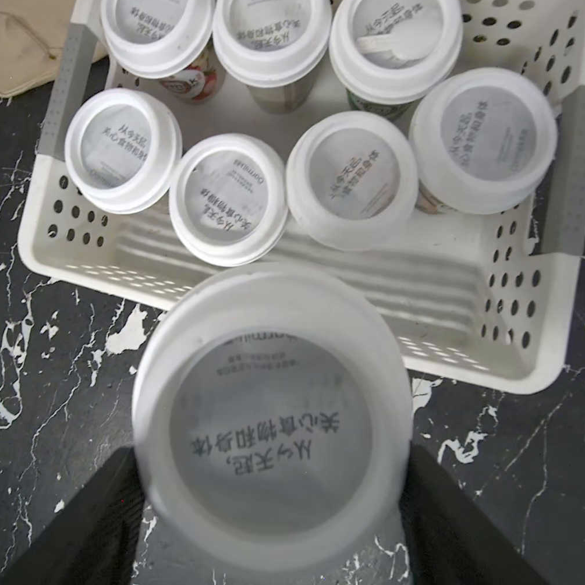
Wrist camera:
The way the lid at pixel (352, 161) must go, vertically in the frame, to land at the white plastic basket at pixel (472, 300) is down.
Taking the lid as reference, the white plastic basket at pixel (472, 300) appears on the right side in the photo.
